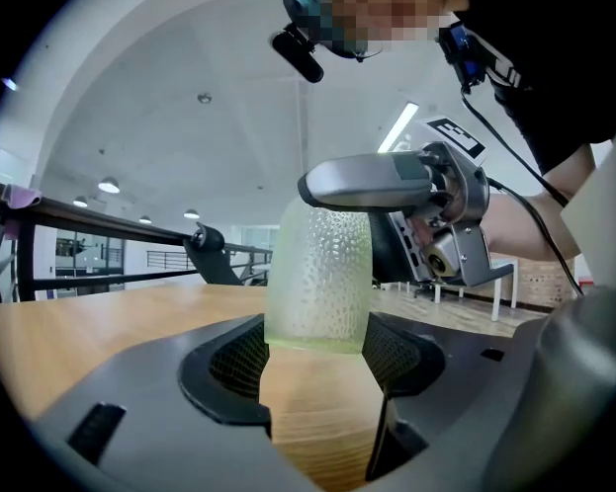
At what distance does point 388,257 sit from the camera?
0.145 metres

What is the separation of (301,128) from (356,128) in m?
1.131

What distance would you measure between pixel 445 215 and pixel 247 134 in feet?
12.031

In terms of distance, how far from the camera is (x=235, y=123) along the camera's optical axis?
2.231 meters

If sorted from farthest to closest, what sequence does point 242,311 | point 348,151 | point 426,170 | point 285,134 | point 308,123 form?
point 348,151 > point 285,134 > point 308,123 > point 242,311 > point 426,170

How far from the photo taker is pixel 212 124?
6.958ft

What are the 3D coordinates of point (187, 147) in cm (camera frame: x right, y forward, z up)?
(-285.3, 253.6, 228.3)

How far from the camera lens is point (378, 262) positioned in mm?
149

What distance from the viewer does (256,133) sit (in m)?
2.573

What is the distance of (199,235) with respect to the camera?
0.768 metres

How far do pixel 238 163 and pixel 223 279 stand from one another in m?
3.833

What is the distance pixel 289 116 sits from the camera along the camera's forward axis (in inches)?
86.98

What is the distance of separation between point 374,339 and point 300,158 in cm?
411.3

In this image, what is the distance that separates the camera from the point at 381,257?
0.485 ft

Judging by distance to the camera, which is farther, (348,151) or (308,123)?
(348,151)

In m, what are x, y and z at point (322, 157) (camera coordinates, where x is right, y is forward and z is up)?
(0.374, 3.452, 2.273)

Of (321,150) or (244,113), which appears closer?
(244,113)

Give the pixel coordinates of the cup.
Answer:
(320, 277)
